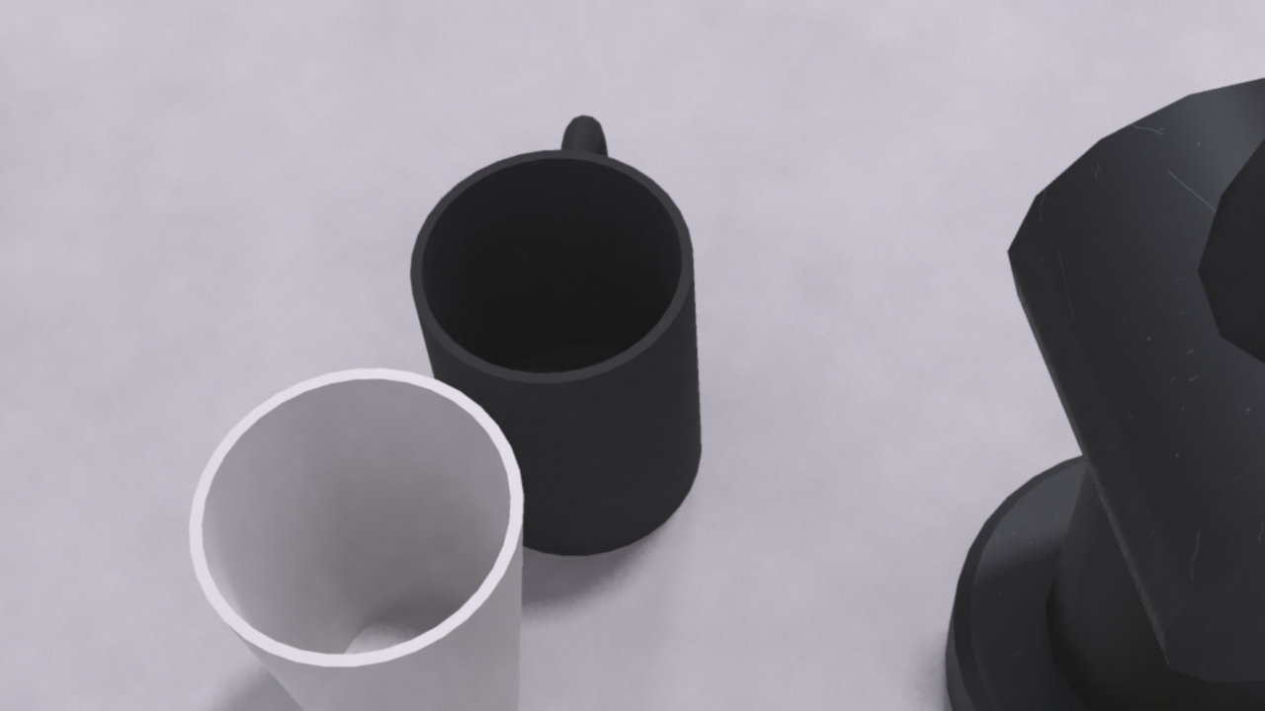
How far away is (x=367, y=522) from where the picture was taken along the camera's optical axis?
0.539m

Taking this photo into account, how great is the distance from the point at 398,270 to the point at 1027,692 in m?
0.248

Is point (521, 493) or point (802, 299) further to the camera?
point (802, 299)

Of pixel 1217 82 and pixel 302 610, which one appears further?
pixel 1217 82

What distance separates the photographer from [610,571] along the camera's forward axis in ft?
1.913

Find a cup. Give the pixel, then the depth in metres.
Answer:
[369,544], 0.546 metres

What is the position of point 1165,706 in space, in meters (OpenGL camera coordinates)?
(0.132, -0.087, -0.490)

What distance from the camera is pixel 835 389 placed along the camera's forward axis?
2.008 ft

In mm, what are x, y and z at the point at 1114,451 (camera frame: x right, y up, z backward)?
(98, -20, -405)

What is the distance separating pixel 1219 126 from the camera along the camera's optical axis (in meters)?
0.404

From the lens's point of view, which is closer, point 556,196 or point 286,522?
point 286,522

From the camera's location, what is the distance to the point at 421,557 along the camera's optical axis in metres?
0.555

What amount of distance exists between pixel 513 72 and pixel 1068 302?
12.30 inches

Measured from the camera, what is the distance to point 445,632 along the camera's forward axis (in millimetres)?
454

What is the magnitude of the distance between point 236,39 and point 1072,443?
1.059 ft

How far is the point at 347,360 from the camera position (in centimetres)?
62.7

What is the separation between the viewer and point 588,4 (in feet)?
2.301

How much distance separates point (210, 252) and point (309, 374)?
0.200ft
